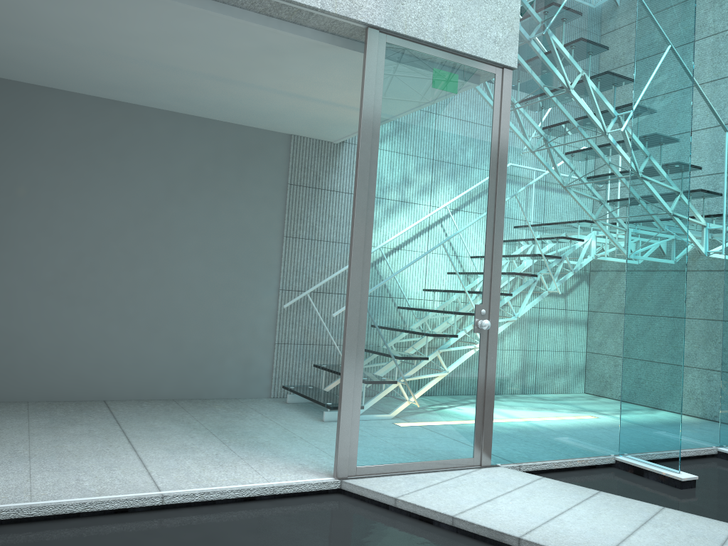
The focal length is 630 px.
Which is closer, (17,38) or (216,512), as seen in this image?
(216,512)

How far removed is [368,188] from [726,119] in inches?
110

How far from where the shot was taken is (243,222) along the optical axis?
464cm

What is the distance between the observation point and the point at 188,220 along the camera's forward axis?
14.6ft

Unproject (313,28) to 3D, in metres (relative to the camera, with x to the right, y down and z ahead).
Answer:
(-0.24, -1.05, 2.97)

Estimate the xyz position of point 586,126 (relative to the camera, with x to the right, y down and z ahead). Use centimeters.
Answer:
(126, -71, 356)

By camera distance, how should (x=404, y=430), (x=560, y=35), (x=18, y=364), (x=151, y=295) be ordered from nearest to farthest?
1. (x=404, y=430)
2. (x=560, y=35)
3. (x=18, y=364)
4. (x=151, y=295)

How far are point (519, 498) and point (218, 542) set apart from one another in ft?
4.17

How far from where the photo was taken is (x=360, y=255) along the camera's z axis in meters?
2.84

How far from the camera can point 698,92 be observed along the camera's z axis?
13.3 feet

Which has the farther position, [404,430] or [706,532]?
[404,430]

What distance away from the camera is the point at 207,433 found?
3447 millimetres

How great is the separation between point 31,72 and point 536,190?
3.04 metres

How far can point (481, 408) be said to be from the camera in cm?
315

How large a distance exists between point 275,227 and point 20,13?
225 cm

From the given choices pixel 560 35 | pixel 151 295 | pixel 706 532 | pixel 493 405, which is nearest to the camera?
pixel 706 532

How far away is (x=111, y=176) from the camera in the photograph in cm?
422

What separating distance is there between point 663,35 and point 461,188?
1612mm

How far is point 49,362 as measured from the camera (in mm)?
4011

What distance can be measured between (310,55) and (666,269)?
2233 millimetres

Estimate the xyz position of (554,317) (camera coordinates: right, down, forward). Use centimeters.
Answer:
(103, 36, 341)

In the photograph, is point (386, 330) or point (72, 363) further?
point (72, 363)

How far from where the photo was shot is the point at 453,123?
3123 millimetres
